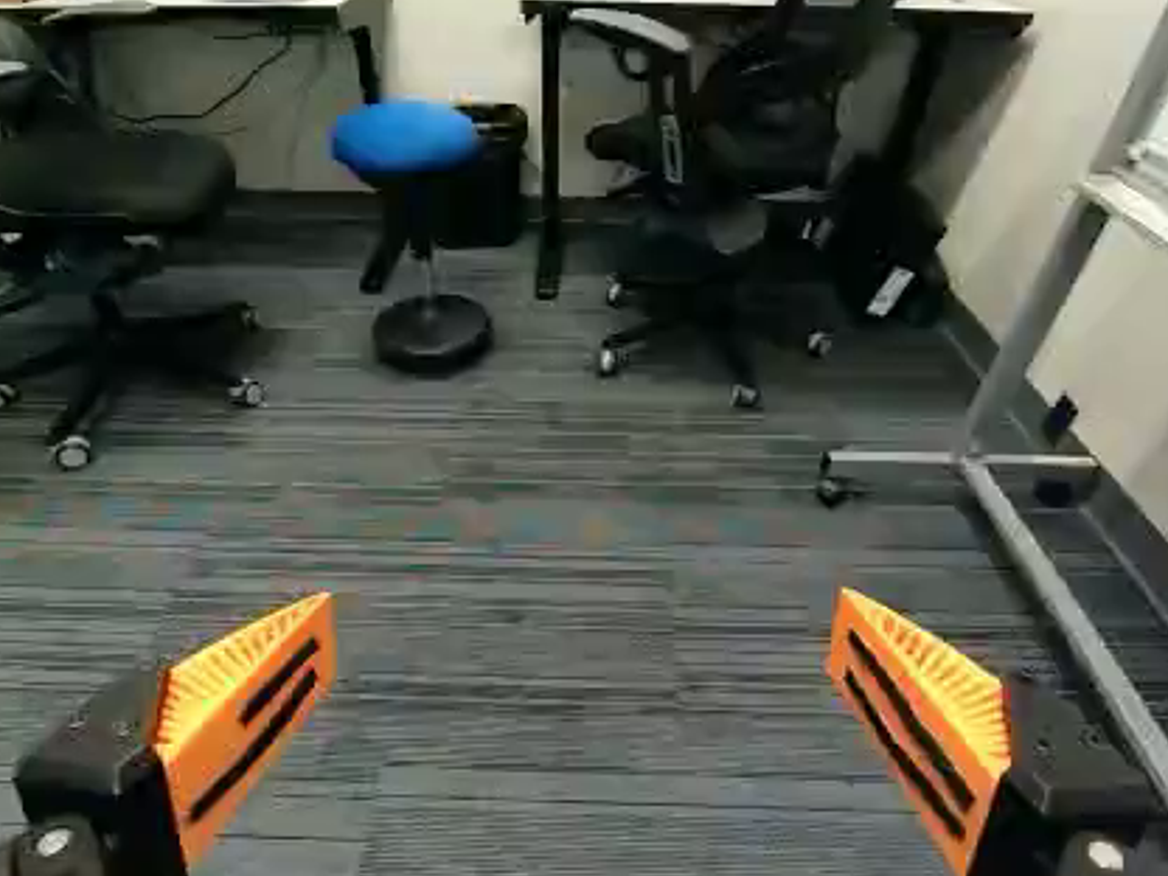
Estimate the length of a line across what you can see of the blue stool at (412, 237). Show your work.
Actual size ≈ 61.2 cm
Edges: (402, 101), (422, 373)
Size in the image = √((422 − 402)² + (373 − 101)²) = 273 px
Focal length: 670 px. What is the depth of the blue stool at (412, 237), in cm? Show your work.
Depth = focal length × actual size ÷ size in the image = 670 × 61.2 ÷ 273 = 150.2 cm
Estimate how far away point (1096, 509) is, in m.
1.338
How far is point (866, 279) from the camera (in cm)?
196.1
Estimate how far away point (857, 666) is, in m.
0.168
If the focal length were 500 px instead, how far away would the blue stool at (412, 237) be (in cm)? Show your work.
Depth = focal length × actual size ÷ size in the image = 500 × 61.2 ÷ 273 = 112.1 cm
